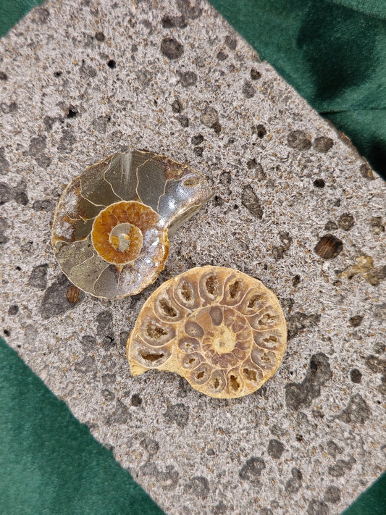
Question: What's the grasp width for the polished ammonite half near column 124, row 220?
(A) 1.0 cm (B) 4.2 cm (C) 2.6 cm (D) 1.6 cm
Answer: (B) 4.2 cm

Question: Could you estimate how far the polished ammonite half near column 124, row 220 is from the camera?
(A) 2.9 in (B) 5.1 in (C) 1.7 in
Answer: (B) 5.1 in

